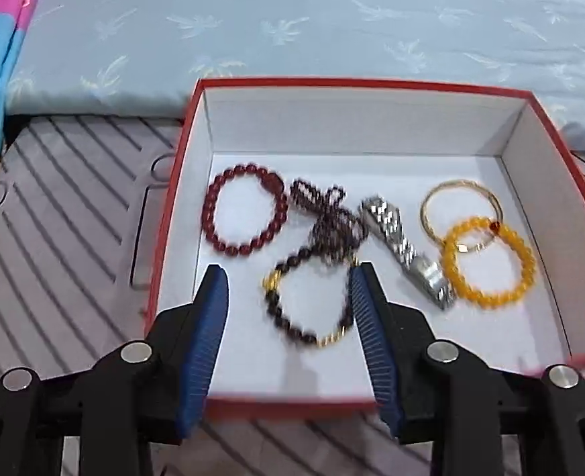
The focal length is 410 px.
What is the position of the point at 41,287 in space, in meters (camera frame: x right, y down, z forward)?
(-0.151, 0.036, 0.218)

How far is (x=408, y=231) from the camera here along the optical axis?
252 mm

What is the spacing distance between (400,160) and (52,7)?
1.255ft

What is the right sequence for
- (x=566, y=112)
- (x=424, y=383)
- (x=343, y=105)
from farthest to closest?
(x=566, y=112) > (x=343, y=105) > (x=424, y=383)

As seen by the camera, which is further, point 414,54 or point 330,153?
point 414,54

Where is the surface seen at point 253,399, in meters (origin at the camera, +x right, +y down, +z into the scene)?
(-0.013, 0.056, 0.135)

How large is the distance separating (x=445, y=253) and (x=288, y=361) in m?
0.112

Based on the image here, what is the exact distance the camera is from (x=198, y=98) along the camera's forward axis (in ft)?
0.748

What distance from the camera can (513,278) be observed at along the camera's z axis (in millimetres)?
234

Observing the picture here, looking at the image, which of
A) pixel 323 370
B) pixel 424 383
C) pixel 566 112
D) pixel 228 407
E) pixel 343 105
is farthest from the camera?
pixel 566 112

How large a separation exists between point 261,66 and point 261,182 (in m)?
0.091

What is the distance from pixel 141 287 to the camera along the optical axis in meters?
0.224

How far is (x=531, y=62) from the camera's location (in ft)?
1.012

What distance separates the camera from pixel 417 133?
0.880ft

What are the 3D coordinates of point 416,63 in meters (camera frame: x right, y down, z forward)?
(0.100, -0.136, 0.297)

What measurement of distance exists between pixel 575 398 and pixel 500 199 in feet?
0.761

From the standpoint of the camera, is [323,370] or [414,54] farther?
[414,54]

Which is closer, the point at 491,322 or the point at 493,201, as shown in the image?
the point at 491,322

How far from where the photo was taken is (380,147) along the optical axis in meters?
0.279

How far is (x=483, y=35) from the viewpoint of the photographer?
0.330m

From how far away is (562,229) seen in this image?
218 millimetres

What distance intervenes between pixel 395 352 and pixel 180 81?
0.252 m

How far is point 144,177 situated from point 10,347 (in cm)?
14.5
